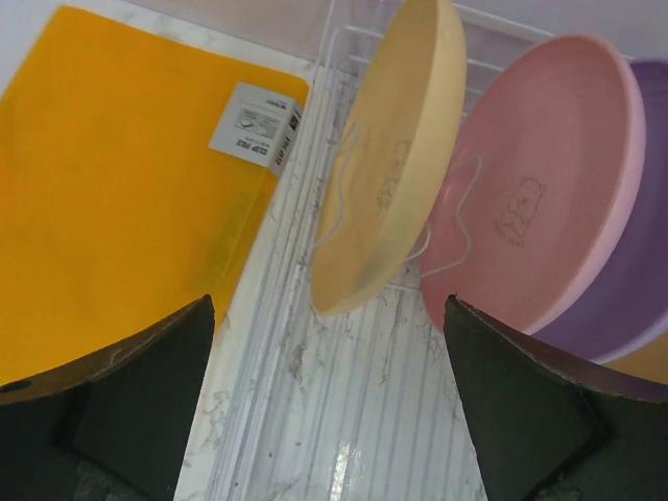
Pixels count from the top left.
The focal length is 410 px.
From where the picture was taken, the white label at (258, 124) is about 13.8in away.
Edge to edge, the white label at (258, 124) spans 2.6in.
The estimated depth of the pink plate at (555, 130) from the camera is 9.4in.
Along the camera's viewing axis, the purple plate at (620, 313) is 8.8in out.
